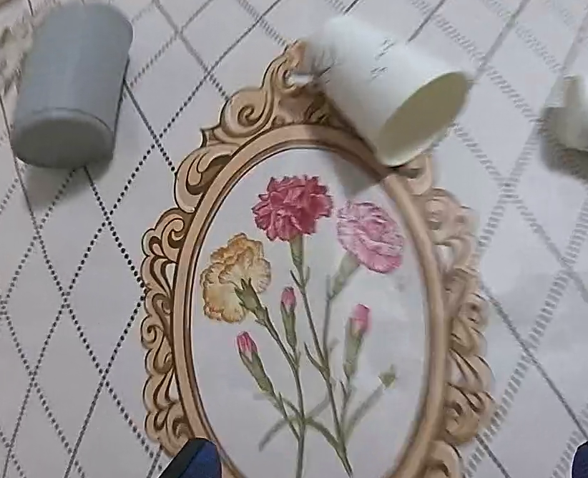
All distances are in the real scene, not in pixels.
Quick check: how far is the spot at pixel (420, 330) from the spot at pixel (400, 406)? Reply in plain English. Estimated: 4.6cm.
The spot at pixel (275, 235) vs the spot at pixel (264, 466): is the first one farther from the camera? yes
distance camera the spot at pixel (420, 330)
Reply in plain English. Roughly 24.5cm from the viewpoint.
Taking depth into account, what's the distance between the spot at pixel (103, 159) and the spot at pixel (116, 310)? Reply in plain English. It comes to 11.3cm.
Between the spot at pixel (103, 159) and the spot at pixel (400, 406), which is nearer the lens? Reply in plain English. The spot at pixel (400, 406) is closer to the camera.
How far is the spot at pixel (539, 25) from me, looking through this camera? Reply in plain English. Around 30.3cm.
